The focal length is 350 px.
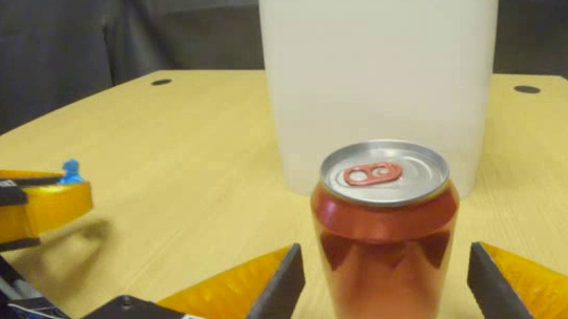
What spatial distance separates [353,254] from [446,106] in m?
0.164

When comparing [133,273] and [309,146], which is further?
[309,146]

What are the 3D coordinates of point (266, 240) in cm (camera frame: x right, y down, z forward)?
(-1.7, 7.2, 25.9)

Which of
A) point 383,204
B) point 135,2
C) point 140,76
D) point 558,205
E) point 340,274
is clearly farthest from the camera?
point 140,76

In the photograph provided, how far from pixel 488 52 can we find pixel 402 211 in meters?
0.173

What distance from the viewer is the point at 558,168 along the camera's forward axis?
0.267m

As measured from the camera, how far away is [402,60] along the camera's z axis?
0.715 feet

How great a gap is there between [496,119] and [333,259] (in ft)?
1.331

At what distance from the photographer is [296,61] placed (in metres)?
0.250

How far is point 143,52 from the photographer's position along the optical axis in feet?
3.329

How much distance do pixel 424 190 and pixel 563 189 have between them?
23.9 cm

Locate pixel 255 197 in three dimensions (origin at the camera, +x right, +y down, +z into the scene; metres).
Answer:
(-0.028, 0.041, 0.318)

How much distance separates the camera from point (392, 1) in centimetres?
19.7

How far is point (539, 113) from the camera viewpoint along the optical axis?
0.396 meters

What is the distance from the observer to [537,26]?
1.697 feet

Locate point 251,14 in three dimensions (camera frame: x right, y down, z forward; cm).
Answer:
(-10.6, -41.7, 80.1)

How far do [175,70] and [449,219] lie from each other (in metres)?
1.014

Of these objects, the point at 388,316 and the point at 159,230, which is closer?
the point at 388,316

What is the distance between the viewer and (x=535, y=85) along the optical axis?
1.706 feet

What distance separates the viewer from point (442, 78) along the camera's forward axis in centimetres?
21.5

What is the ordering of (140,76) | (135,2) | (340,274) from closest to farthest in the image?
(340,274)
(135,2)
(140,76)

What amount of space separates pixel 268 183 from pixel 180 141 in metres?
0.195

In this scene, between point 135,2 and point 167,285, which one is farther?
point 135,2
